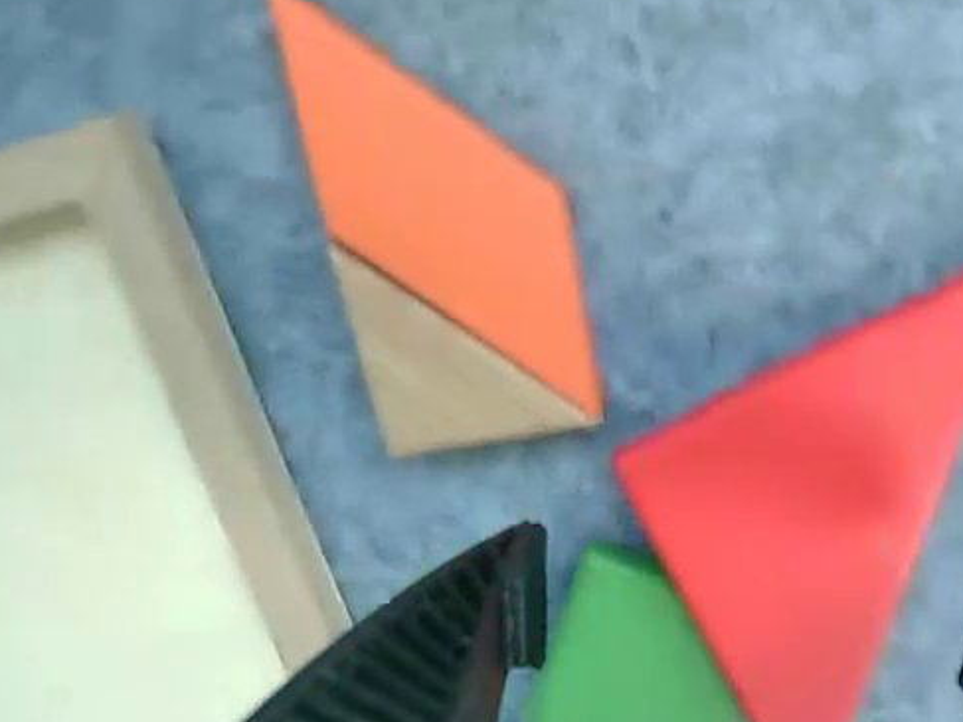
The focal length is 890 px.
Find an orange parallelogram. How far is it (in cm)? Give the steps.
Location: (441, 204)
Endpoints: (384, 269), (486, 133)
Size in the image = √((486 − 384)² + (269 − 133)²) = 170 px
Real size ≈ 2.5 cm
Depth = focal length × real size / size in the image = 890 × 2.5 / 170 = 13.1 cm
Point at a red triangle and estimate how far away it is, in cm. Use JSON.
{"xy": [837, 481], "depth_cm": 12.9}
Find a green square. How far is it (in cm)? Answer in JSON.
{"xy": [641, 669], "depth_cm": 14.5}
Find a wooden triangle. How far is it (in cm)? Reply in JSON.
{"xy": [434, 380], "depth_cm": 13.7}
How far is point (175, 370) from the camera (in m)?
0.141
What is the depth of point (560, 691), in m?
0.147
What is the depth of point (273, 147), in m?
0.139
